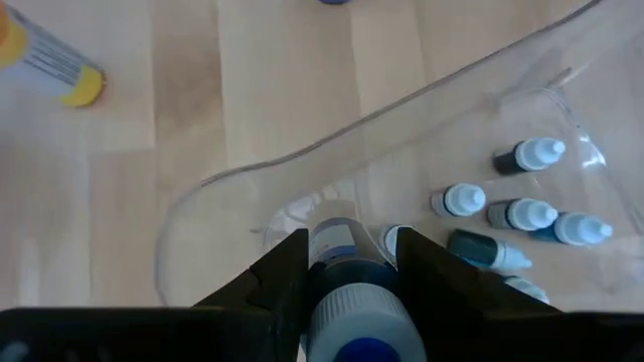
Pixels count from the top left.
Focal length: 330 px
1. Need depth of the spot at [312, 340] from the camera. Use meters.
~0.065 metres
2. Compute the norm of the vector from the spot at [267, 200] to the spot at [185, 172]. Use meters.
~0.060 metres
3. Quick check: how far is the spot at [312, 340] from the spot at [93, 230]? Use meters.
~0.220 metres
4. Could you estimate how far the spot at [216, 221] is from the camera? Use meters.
~0.219 metres
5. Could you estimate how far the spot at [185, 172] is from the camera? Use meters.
~0.224 metres
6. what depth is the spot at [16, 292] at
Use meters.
~0.216 metres
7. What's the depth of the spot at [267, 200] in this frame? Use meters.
~0.220 metres
